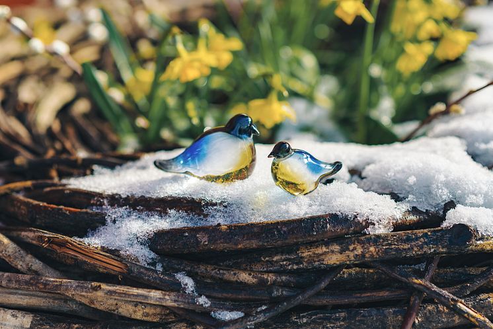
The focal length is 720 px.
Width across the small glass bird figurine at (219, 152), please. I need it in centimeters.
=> 3.4 cm
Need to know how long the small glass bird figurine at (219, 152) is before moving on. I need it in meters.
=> 0.065 m
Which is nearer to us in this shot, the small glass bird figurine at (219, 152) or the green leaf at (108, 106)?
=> The small glass bird figurine
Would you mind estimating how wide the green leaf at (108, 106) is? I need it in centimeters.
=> 1.3 cm
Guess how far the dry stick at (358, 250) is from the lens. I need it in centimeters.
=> 40.1 cm
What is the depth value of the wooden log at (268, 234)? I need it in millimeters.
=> 402 mm
